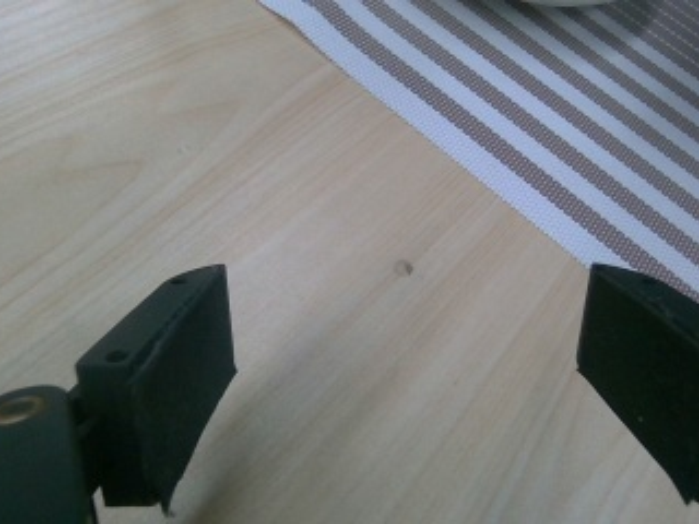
What distance separates the spot at pixel [667, 350] from the camera?
Options: 7.0 cm | 3.0 cm | 4.6 cm | 10.7 cm
7.0 cm
distance from camera to the spot at pixel [697, 70]?
Options: 49.3 cm | 24.5 cm
24.5 cm
distance from camera to the spot at pixel [282, 22]?
Options: 19.9 cm | 10.6 cm
19.9 cm
